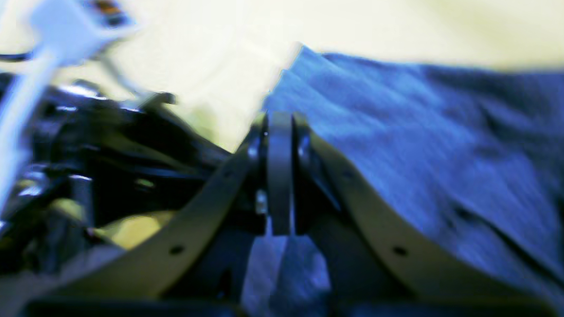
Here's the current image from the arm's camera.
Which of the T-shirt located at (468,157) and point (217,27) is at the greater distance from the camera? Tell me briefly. point (217,27)
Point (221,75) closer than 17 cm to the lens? No.
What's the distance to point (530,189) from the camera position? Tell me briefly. Somewhere near 13.9 cm.
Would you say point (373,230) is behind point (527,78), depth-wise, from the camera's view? No.
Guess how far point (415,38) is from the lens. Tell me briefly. That's 16.9 cm.
